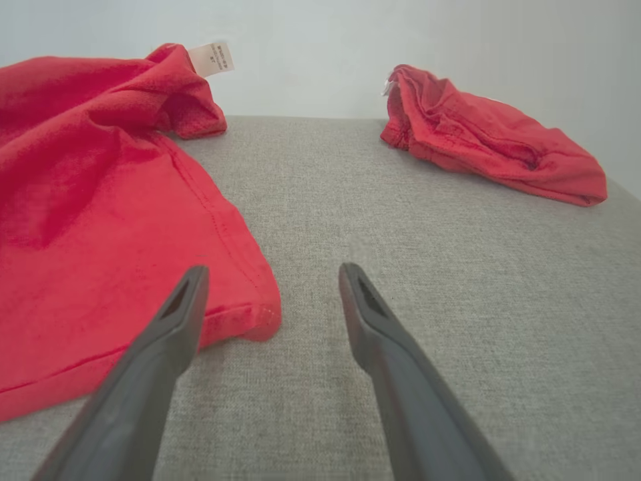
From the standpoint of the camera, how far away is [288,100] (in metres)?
0.489

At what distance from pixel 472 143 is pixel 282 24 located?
0.322 metres

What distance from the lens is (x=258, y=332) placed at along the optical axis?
0.441 feet

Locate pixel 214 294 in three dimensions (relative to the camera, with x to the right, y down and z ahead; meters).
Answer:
(-0.046, 0.023, 0.136)

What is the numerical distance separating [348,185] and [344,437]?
0.167 metres

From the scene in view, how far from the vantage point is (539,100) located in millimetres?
520

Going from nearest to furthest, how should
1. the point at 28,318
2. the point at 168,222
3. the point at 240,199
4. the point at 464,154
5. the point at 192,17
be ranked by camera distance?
the point at 28,318, the point at 168,222, the point at 240,199, the point at 464,154, the point at 192,17

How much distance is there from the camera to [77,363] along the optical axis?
0.378ft

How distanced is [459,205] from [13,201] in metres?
0.268

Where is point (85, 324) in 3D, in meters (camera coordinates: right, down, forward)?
(-0.102, 0.036, 0.129)

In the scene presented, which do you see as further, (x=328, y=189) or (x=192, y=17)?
(x=192, y=17)

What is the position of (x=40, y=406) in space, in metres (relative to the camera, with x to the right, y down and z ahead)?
(-0.109, 0.065, 0.109)

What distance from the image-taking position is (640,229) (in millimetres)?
242

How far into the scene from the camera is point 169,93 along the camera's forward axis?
245mm

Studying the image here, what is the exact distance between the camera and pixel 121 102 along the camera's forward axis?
0.209 m

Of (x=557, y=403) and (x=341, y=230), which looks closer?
(x=557, y=403)

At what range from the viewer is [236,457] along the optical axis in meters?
0.103

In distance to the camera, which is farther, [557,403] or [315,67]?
[315,67]

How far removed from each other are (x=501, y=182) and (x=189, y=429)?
0.843 ft

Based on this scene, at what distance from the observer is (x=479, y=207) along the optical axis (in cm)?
23.3

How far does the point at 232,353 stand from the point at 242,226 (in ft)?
0.250

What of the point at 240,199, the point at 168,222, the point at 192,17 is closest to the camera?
the point at 168,222

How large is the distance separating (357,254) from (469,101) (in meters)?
0.153
